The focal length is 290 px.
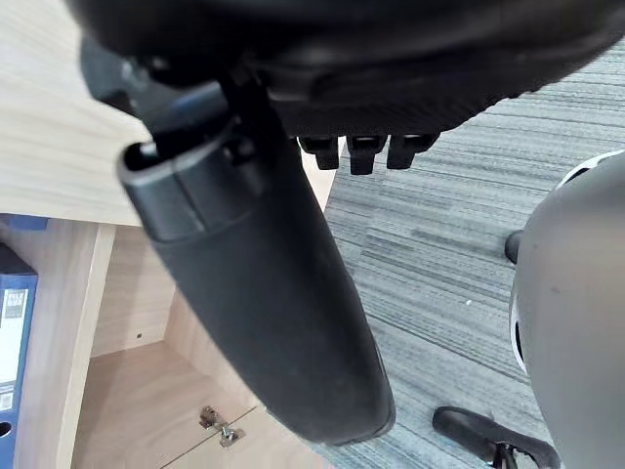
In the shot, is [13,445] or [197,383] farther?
[197,383]

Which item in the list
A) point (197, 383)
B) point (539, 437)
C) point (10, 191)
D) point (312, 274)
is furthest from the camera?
point (197, 383)

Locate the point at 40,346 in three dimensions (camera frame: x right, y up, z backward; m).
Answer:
(-0.325, -0.128, -0.339)

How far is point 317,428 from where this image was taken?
0.234 feet

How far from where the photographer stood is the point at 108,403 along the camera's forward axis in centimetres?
55.1

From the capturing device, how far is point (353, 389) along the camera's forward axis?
0.225 ft

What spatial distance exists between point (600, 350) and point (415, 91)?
14.8 cm

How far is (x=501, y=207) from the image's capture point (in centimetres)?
54.3

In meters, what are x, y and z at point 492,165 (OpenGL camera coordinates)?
(0.328, 0.134, -0.556)

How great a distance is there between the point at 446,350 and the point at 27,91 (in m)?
0.666

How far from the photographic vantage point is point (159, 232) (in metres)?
0.047

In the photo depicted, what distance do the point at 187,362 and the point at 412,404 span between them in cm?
53.8

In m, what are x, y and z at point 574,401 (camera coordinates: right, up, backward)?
(0.118, -0.076, -0.133)

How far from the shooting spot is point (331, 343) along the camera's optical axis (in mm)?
62

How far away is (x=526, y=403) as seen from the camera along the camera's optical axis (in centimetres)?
50.4

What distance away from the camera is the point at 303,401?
0.216 ft

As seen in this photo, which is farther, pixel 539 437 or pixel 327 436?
pixel 539 437

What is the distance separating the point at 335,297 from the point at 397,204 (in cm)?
60.0

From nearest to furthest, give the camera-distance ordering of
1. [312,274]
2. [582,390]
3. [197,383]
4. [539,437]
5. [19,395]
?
[312,274] < [582,390] < [19,395] < [539,437] < [197,383]

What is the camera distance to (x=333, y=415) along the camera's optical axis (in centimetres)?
6.9

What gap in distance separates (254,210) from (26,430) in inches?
20.22

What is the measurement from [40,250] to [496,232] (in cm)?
69.0
